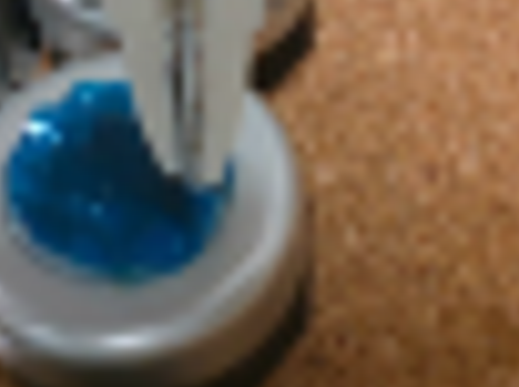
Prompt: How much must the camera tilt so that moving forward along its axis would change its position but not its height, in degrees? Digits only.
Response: 56

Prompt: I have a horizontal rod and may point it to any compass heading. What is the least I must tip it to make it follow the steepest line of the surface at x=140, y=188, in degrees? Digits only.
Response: 11

